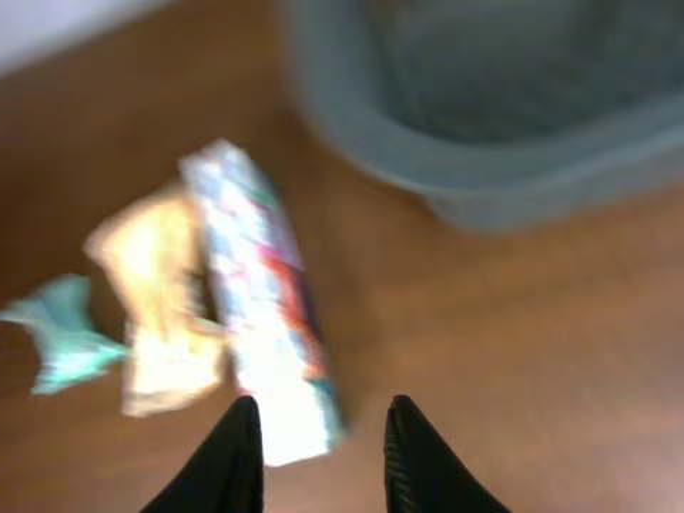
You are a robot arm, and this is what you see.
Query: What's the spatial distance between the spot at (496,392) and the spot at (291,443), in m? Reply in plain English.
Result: The direct distance between the spot at (496,392) and the spot at (291,443) works out to 0.176 metres.
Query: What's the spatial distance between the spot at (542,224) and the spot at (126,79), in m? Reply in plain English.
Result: The direct distance between the spot at (542,224) and the spot at (126,79) works out to 0.495 metres.
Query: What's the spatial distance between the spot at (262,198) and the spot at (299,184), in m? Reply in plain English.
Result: The direct distance between the spot at (262,198) and the spot at (299,184) works out to 0.062 metres.
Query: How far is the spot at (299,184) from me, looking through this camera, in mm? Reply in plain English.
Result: Looking through the camera, the spot at (299,184) is about 470 millimetres away.
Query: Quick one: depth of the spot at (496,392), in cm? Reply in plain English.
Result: The distance between the lens and the spot at (496,392) is 38.9 centimetres.
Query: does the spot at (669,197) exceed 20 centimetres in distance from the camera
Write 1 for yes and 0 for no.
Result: 1
